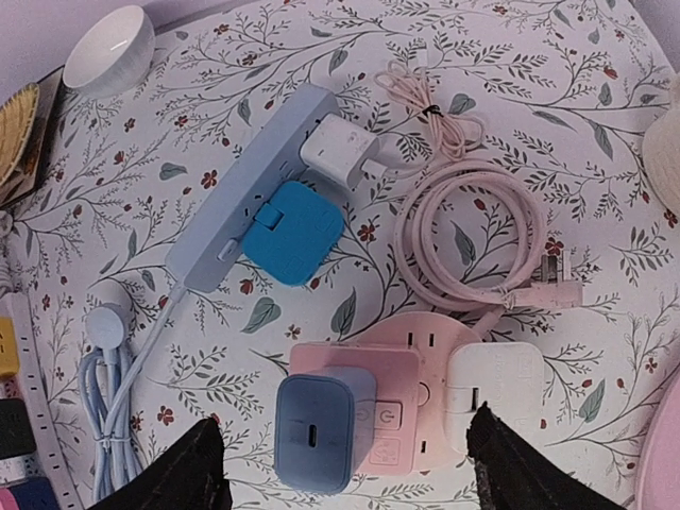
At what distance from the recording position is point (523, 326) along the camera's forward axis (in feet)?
0.74

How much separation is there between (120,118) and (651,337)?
54.5 centimetres

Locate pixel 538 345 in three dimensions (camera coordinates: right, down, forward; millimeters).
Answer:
(135, 64, 220)

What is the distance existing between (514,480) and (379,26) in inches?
14.15

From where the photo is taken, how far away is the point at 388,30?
0.30 m

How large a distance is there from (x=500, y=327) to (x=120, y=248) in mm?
324

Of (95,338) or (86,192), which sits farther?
(86,192)

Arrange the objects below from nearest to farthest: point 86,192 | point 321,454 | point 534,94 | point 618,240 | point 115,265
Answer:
point 321,454, point 618,240, point 534,94, point 115,265, point 86,192

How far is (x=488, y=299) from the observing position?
0.708ft

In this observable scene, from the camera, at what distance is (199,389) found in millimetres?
251

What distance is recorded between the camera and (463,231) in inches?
9.70

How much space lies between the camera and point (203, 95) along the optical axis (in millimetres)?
316

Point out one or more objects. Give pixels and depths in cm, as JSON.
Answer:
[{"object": "table", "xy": [510, 96], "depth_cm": 26.4}]

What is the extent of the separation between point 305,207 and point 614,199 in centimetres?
24.3

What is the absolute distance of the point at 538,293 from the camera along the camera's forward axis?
208 mm

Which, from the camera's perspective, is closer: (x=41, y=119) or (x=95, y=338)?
(x=95, y=338)

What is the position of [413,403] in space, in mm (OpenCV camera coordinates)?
(31, 65, 145)

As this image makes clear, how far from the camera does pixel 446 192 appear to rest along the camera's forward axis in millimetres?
250
